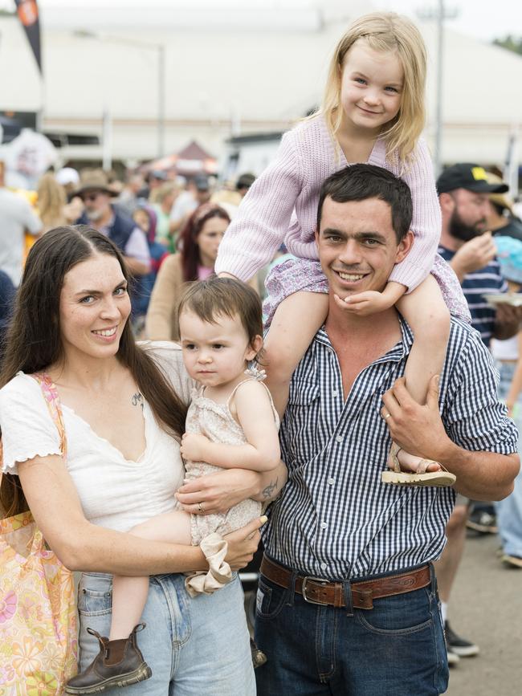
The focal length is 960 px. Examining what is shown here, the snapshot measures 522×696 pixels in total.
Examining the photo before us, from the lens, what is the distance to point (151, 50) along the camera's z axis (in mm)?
54125

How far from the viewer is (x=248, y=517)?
9.23 ft

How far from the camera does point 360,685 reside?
2840 mm

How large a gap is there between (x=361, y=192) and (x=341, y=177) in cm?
11

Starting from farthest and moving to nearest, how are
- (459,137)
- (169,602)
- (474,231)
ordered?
1. (459,137)
2. (474,231)
3. (169,602)

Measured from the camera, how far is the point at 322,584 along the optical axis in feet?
9.41

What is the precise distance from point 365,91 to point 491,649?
3.66 m

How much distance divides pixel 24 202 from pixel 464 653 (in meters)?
5.34

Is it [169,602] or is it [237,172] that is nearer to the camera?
[169,602]

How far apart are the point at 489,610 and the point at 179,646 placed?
12.3ft

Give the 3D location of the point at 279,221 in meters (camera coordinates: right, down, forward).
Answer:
(0.06, -0.40, 3.07)

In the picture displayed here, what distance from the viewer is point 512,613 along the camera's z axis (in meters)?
5.88

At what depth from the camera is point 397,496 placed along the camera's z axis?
2857 mm

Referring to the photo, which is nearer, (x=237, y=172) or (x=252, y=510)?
(x=252, y=510)

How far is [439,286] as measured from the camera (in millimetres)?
2998

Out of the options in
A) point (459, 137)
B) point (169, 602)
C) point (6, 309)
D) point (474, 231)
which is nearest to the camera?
point (169, 602)

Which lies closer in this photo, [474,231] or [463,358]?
[463,358]

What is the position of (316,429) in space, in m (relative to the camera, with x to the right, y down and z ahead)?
(0.17, 0.25, 2.90)

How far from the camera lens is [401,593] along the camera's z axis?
9.34 ft

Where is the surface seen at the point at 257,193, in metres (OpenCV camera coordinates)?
(-0.01, -0.49, 3.05)

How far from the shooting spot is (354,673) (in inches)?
112

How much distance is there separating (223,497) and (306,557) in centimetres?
39

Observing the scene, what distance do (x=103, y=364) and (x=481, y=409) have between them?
3.72 ft
